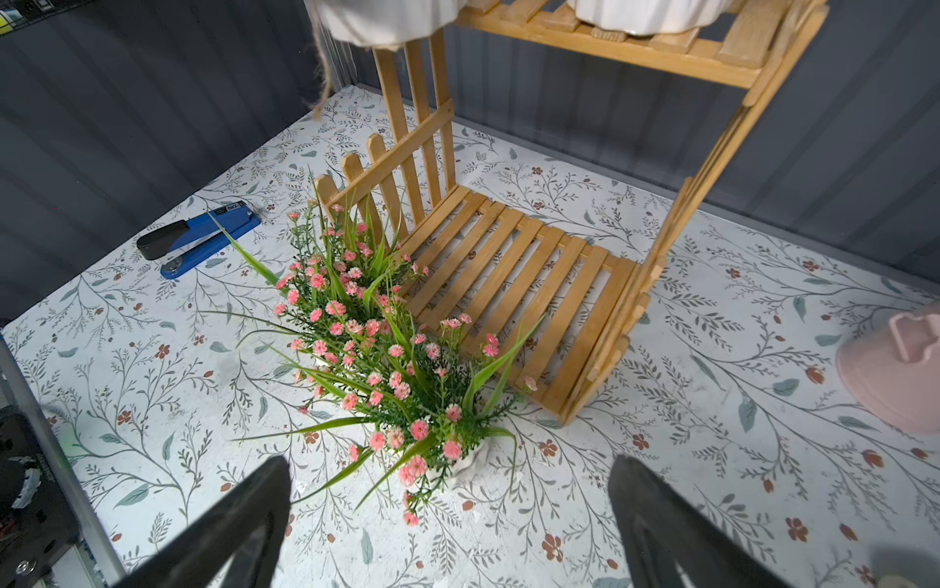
> How far laterally do the gripper fingers have to travel to be aligned with the pink plant at (419, 427), in centimetres?
2.5 cm to the left
> how much distance between gripper fingers and the slatted wooden rack at (471, 235)
Answer in centimetres.
~39.0 cm
> What is the depth gap between the gripper fingertips and the pink plant at (419, 427), along the approach direction only, in centimetres?
~8.5 cm
